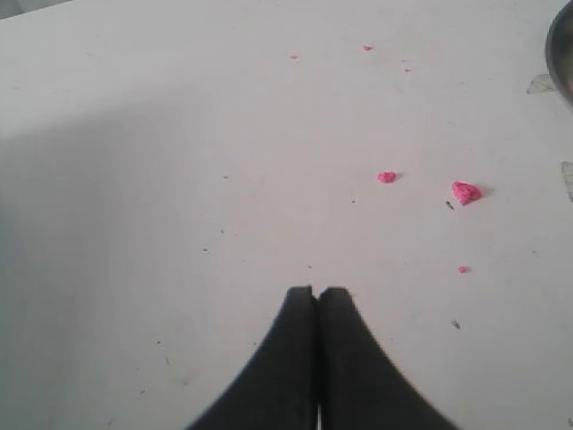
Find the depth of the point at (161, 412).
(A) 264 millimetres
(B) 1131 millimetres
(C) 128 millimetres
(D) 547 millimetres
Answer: (A) 264 millimetres
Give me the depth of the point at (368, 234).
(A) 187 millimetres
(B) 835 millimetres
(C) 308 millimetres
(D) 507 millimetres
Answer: (C) 308 millimetres
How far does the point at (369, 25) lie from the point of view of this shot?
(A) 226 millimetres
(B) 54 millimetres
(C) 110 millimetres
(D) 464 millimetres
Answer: (D) 464 millimetres
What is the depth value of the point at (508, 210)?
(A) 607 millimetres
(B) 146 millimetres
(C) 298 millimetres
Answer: (C) 298 millimetres
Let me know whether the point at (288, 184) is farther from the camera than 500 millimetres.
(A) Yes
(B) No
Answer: (B) No
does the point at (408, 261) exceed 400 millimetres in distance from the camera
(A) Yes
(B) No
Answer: (B) No
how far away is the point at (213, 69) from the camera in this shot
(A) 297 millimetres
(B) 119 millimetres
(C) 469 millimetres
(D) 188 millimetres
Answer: (C) 469 millimetres
